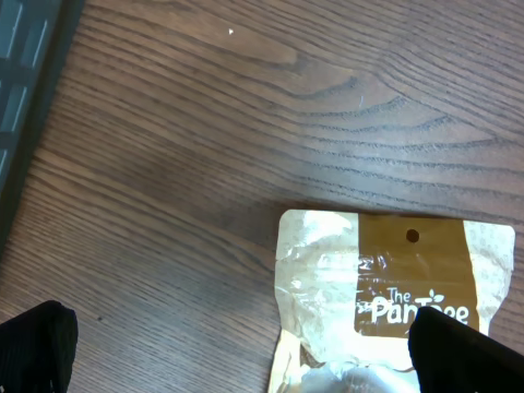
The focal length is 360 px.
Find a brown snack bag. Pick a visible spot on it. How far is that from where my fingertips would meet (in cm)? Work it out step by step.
Where the fingertips would meet: pixel (234, 323), depth ≈ 9.5 cm
Brown snack bag: pixel (369, 266), depth ≈ 18.8 cm
Ahead = object depth - fingertip depth = 18.8 - 9.5 = 9.3 cm
Right of the fingertips ≈ 7.1 cm
Down from the fingertips ≈ 0.3 cm
Distance = √(ahead² + right² + down²) = √(9.3² + 7.1² + 0.3²) = 11.7 cm
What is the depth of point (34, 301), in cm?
25.6
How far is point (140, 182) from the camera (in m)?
0.239
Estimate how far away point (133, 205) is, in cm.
24.2
